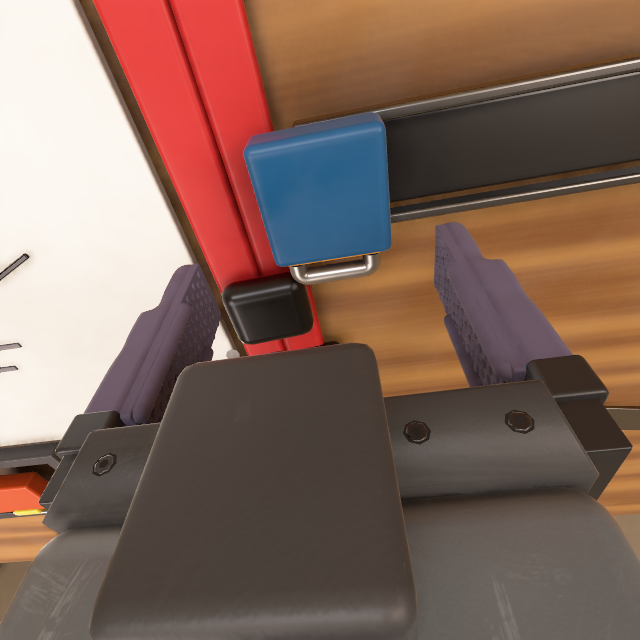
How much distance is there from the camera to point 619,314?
0.912ft

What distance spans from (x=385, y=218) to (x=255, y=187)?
2.38 inches

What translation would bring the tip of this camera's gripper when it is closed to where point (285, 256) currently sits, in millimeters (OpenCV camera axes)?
(-17, -12, 28)

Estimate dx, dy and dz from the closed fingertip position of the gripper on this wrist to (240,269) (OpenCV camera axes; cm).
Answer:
(-5.0, -1.2, 7.8)

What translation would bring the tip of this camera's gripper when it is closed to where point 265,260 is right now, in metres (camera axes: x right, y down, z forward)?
(-0.034, -0.017, 0.076)

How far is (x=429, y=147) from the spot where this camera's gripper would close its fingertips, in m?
0.093

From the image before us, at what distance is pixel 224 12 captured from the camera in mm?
156

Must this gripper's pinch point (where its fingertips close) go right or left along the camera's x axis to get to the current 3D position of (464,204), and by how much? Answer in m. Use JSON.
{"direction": "right", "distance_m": 0.077}

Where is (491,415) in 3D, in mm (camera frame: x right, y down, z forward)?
(31, 17, 67)

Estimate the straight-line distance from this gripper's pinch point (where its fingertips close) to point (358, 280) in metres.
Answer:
0.103

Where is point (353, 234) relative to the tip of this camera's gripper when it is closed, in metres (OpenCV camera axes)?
(0.016, -0.021, 0.021)

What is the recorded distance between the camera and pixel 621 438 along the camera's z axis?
0.230ft

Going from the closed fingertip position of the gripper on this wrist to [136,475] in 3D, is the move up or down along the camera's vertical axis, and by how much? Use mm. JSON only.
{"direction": "down", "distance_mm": 49}

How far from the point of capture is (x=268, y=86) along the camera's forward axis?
0.181 metres

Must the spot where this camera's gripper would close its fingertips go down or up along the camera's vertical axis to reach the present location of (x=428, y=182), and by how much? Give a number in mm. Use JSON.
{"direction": "up", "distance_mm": 54}

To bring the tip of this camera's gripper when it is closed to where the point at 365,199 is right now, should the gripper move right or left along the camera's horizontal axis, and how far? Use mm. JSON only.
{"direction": "right", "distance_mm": 21}

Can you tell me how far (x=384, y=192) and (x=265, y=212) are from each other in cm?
5.4

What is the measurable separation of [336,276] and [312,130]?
0.074 m

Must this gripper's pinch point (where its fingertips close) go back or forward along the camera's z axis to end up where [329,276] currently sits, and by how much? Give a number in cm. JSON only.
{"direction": "forward", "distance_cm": 4.5}

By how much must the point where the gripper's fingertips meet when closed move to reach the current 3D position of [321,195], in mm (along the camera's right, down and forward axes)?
(1, -35, 8)
